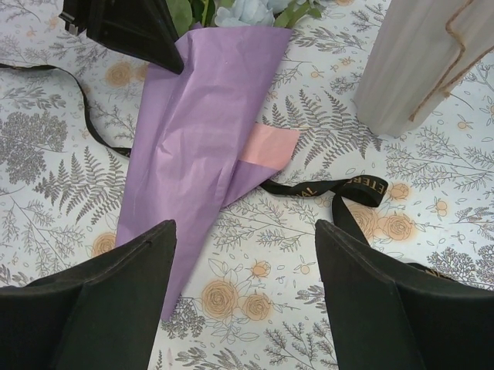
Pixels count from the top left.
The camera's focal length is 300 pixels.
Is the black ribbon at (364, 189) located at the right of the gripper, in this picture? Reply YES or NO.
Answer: YES.
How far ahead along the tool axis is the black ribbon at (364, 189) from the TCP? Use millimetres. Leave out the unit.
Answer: 112
